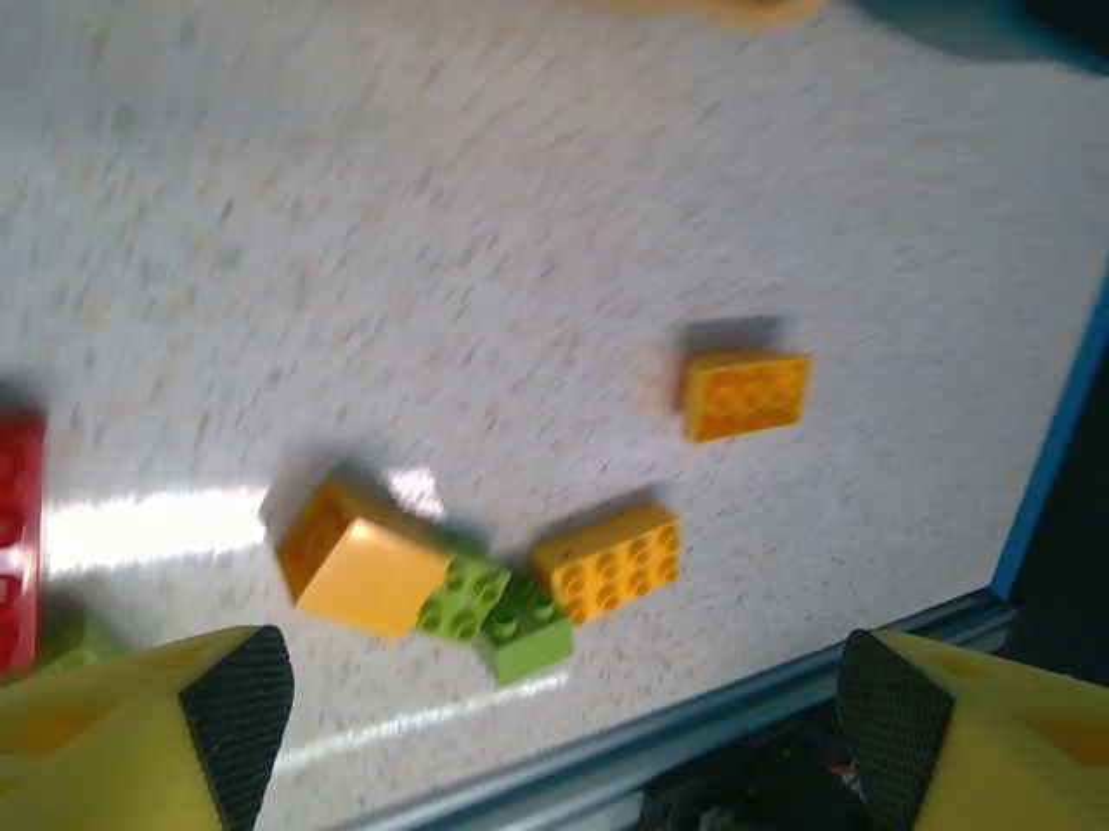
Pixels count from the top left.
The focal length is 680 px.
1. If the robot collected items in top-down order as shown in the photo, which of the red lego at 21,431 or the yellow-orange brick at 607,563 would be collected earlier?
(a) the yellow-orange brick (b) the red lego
(b) the red lego
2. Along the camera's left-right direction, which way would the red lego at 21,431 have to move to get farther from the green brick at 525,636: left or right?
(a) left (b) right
(a) left
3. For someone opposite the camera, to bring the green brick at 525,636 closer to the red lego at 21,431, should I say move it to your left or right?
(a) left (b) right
(b) right
